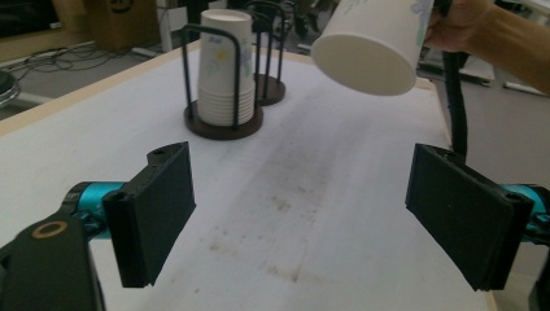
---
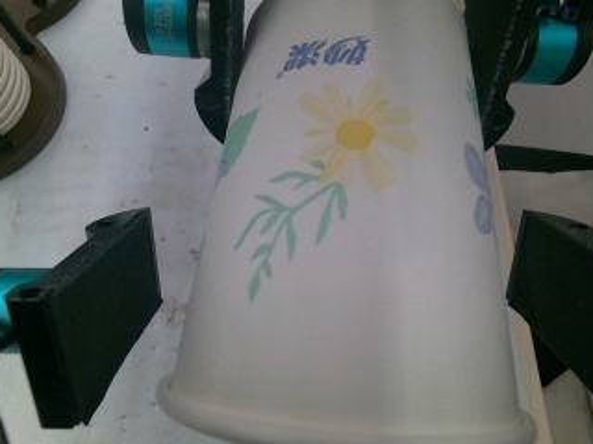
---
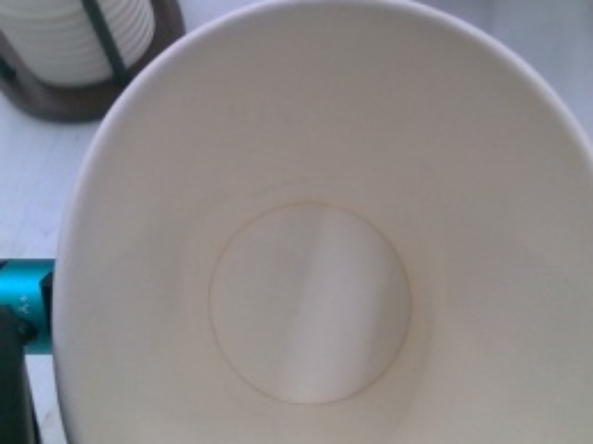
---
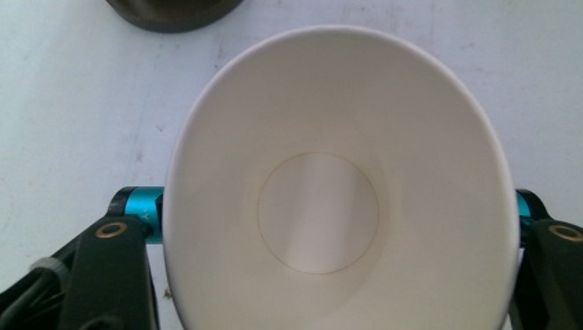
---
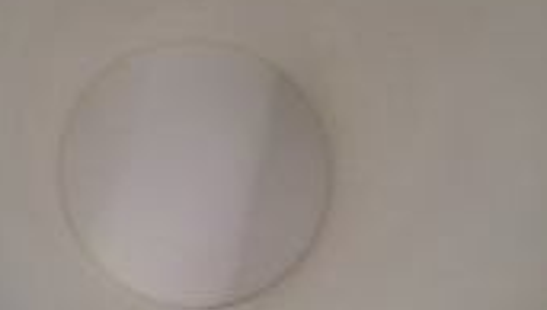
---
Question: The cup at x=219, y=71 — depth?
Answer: 145 millimeters.

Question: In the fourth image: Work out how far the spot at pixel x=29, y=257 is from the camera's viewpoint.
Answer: 157 millimeters.

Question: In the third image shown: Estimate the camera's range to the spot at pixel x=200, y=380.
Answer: 95 millimeters.

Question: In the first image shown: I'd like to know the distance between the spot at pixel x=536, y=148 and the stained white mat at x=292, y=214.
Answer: 2148 millimeters.

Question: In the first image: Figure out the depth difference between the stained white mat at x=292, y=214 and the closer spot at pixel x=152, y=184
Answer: 192 millimeters.

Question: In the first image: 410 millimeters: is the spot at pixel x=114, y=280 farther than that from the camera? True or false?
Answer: False.

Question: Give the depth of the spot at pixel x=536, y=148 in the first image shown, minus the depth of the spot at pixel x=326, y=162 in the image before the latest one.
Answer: 1594 millimeters.

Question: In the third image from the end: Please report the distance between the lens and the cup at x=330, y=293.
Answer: 116 millimeters.

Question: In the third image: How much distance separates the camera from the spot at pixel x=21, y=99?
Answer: 243 millimeters.

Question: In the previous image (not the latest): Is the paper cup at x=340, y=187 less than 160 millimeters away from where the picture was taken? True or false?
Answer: True.

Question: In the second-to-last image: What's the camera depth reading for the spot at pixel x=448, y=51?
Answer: 164 millimeters.

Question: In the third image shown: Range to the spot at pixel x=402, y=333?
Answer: 112 millimeters.

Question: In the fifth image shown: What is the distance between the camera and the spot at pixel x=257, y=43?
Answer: 140 millimeters.

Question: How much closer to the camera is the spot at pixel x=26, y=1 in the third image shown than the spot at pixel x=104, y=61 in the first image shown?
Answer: 1753 millimeters.

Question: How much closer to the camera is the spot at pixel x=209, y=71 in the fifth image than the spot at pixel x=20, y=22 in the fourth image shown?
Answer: 48 millimeters.

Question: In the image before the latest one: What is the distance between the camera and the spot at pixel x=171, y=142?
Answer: 165 millimeters.

